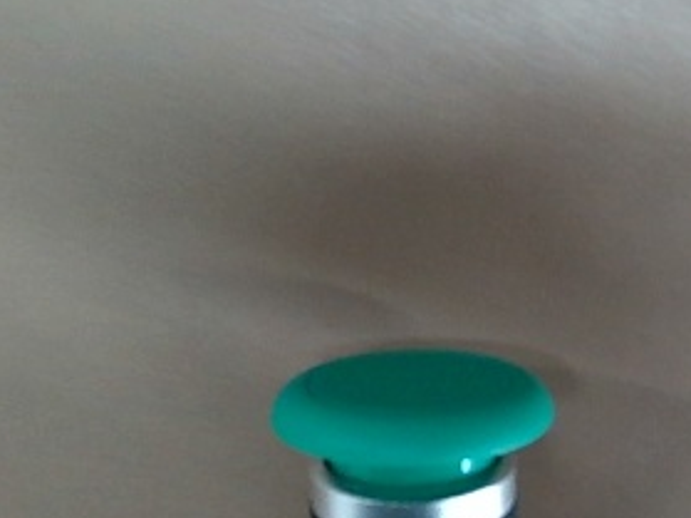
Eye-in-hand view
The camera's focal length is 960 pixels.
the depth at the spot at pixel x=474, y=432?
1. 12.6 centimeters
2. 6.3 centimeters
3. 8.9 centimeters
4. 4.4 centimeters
1. 12.6 centimeters

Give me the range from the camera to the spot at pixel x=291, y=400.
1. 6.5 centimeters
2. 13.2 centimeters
2. 13.2 centimeters

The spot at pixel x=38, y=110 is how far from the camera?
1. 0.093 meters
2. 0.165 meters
2. 0.165 meters

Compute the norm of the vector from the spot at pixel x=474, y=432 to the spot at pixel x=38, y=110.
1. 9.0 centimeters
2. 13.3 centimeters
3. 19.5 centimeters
1. 9.0 centimeters

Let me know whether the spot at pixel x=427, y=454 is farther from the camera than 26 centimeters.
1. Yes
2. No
2. No

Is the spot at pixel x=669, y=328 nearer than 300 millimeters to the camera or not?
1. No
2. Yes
2. Yes

